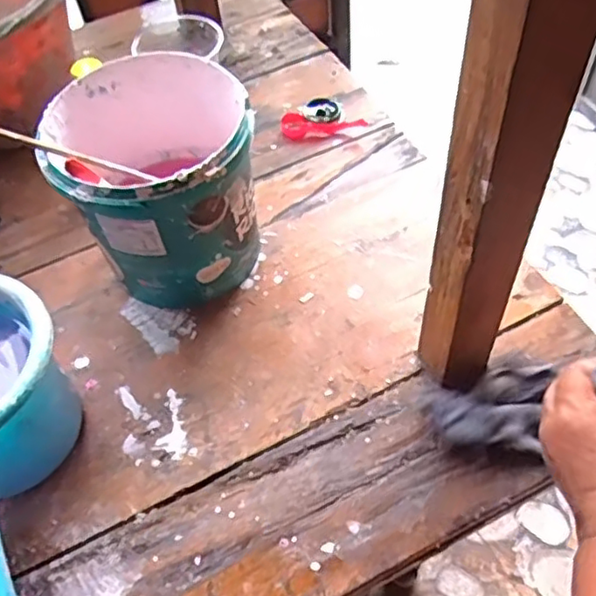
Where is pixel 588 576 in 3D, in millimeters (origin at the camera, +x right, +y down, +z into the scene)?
(159, 152, 349)

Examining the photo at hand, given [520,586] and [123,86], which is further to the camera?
[520,586]

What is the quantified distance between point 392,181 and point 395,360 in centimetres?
21.4

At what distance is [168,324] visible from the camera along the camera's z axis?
564 mm

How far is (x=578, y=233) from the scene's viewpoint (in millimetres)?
1451

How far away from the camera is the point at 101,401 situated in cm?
52.7

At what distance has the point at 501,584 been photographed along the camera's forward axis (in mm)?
1047

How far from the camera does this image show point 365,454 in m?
0.48

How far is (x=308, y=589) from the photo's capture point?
1.418 feet

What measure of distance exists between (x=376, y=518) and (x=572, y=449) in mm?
147

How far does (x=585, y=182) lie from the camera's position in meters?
1.56

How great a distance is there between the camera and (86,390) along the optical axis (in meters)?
0.53

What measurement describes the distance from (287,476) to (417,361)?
0.458 ft

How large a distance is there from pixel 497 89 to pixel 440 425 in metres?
0.26

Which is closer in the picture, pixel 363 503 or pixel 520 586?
pixel 363 503

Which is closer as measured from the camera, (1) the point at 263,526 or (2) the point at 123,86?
(1) the point at 263,526

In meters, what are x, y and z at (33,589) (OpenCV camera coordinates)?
(-0.184, 0.203, 0.444)

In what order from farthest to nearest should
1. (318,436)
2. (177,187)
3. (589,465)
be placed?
(318,436), (177,187), (589,465)

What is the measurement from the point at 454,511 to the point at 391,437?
0.228ft

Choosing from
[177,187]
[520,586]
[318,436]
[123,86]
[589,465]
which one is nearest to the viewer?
[589,465]

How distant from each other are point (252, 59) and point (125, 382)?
43.5 centimetres

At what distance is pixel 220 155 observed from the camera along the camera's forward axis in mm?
455

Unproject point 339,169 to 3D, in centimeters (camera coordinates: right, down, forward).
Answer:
(4.3, -13.2, 65.6)
